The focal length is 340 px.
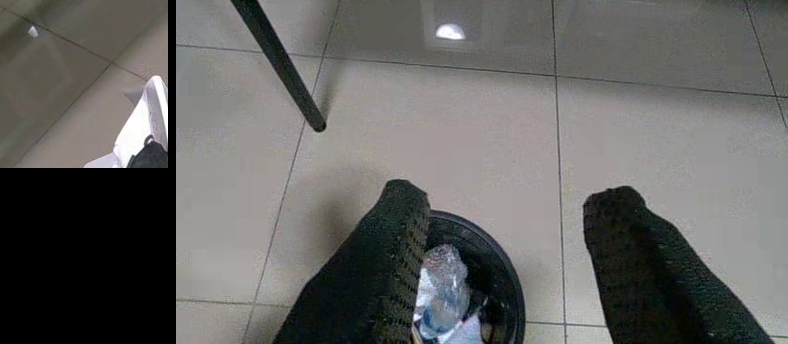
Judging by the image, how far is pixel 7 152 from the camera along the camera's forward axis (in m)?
0.937

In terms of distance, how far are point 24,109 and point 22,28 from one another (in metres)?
0.349

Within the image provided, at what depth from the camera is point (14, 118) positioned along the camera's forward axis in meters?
1.002

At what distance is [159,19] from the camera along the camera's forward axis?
108.6 centimetres

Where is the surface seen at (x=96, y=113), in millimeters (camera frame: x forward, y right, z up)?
(932, 34, -81)

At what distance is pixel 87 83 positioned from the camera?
1.005 metres

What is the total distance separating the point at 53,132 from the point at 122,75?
0.251m

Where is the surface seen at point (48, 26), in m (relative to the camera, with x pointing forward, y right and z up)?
(1.212, -0.113, 0.187)

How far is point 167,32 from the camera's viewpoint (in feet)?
3.419

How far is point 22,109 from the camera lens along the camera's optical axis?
1.012m

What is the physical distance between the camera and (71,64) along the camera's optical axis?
106.7 cm

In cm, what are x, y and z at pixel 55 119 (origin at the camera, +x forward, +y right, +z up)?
(95.8, -7.5, -9.9)

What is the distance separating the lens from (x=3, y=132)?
3.218ft

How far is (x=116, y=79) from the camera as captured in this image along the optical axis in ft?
3.230
